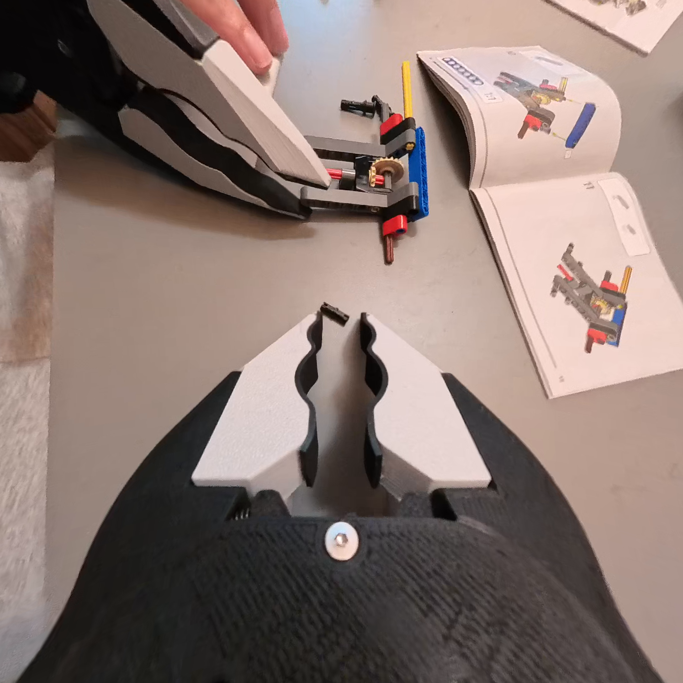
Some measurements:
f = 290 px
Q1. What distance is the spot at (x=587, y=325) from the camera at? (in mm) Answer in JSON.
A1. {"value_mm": 165}

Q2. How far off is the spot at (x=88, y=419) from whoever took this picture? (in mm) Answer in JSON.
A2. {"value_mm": 135}

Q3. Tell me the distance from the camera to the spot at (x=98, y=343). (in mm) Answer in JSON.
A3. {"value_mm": 145}

